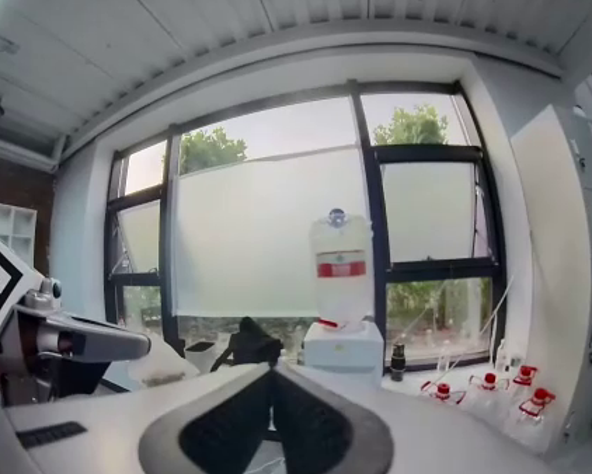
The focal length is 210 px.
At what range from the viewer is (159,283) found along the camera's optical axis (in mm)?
1560

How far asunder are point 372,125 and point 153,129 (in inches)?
80.84

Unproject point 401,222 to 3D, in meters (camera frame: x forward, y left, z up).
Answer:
(1.389, -0.723, 0.109)

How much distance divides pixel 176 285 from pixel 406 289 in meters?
1.817

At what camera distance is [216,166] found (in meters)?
1.703

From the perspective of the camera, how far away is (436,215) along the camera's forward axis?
4.529 ft

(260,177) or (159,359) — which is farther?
(260,177)

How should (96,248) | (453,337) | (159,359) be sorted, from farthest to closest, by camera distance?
(96,248) > (453,337) > (159,359)

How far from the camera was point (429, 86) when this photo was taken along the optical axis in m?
1.487

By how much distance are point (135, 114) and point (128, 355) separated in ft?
7.836

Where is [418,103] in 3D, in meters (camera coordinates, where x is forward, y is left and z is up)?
(1.529, -1.032, 1.127)

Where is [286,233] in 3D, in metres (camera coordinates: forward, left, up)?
(1.519, 0.065, 0.026)

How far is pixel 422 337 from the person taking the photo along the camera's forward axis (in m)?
1.319

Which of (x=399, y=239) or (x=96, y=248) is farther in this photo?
(x=96, y=248)

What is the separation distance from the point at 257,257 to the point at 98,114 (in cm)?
238.6

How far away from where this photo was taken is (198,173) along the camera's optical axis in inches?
68.13

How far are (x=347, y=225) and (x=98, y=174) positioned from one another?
2.544 metres

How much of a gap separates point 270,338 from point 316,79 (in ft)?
6.484

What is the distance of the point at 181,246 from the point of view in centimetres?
166.1

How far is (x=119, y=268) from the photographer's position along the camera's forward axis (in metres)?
1.763

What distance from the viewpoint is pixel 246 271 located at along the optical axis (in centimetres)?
153.3

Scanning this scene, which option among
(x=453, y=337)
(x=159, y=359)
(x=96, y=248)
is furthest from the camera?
(x=96, y=248)

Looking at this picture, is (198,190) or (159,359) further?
(198,190)
